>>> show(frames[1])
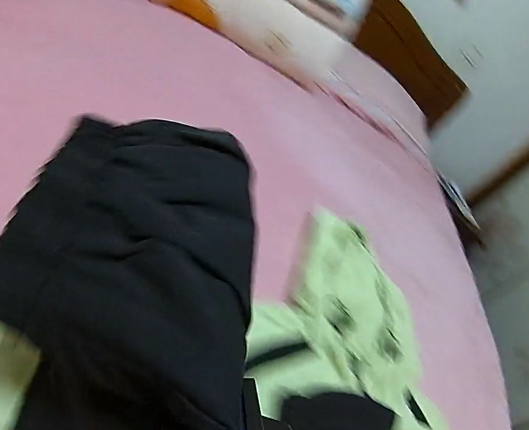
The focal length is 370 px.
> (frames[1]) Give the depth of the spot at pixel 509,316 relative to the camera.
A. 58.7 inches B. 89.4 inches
A
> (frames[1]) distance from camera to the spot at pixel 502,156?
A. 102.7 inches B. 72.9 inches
B
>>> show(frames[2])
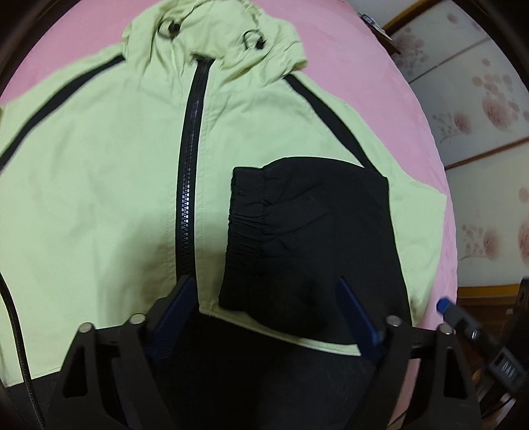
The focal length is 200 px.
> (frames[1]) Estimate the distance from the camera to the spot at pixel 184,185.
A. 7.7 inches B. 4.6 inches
B
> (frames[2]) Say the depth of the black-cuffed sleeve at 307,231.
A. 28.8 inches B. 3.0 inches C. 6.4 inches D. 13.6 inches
C
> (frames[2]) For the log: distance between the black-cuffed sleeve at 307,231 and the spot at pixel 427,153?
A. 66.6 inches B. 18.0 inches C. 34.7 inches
B
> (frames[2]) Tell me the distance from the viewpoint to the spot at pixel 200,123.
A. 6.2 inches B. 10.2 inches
A
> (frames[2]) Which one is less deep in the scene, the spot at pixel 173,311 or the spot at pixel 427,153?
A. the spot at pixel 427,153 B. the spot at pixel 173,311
B
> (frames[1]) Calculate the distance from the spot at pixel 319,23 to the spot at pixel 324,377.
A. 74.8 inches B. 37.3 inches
B
